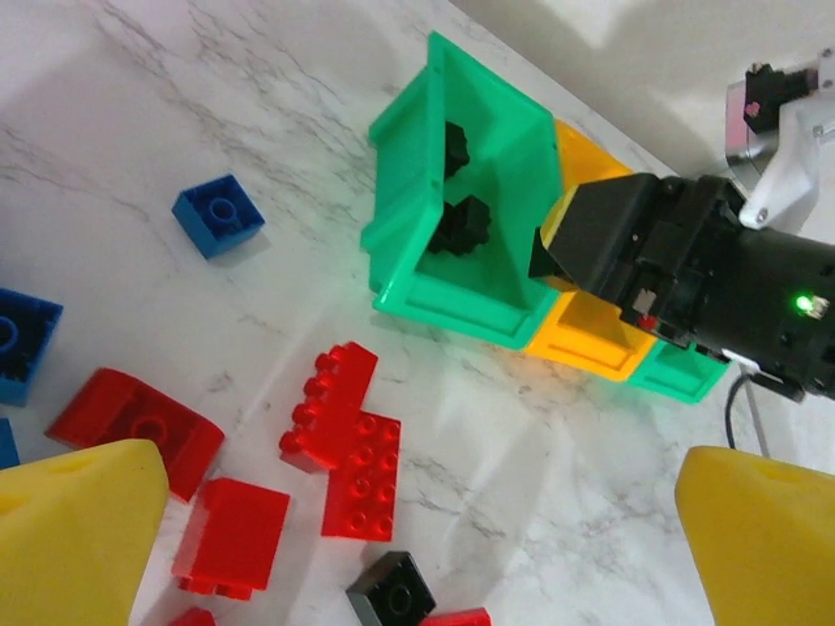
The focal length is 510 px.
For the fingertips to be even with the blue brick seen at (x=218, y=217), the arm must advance 0.187 m.
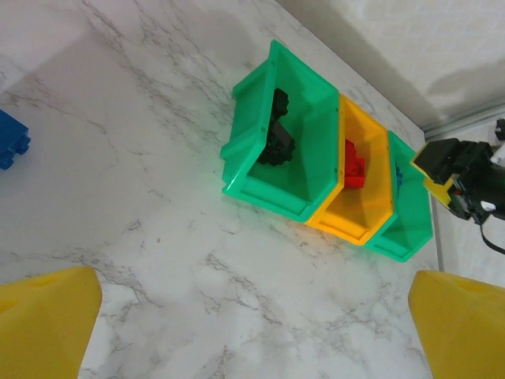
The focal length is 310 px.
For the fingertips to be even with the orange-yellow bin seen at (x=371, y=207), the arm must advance 0.310 m.
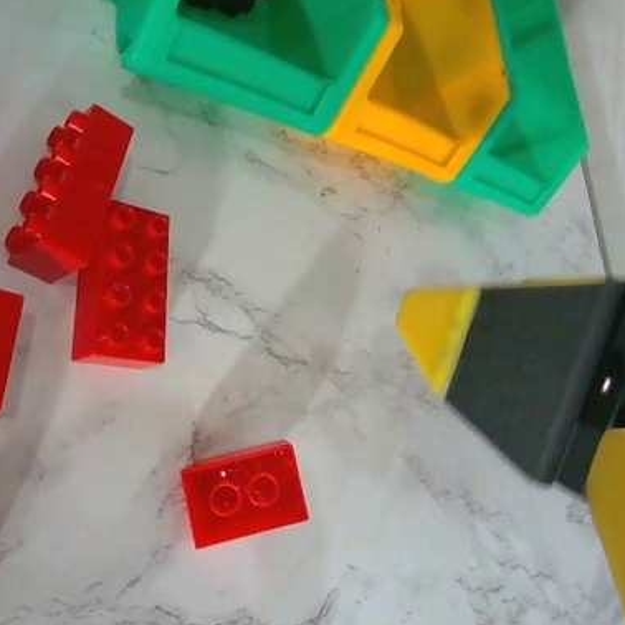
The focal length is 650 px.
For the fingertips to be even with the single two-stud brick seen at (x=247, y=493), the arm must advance 0.114 m.
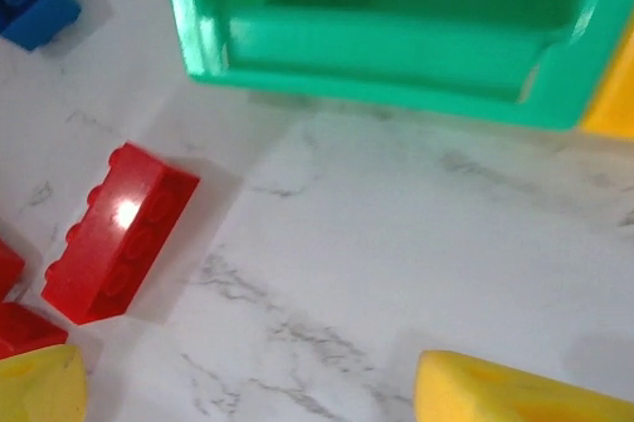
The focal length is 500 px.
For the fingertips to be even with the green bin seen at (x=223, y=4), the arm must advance 0.095 m.
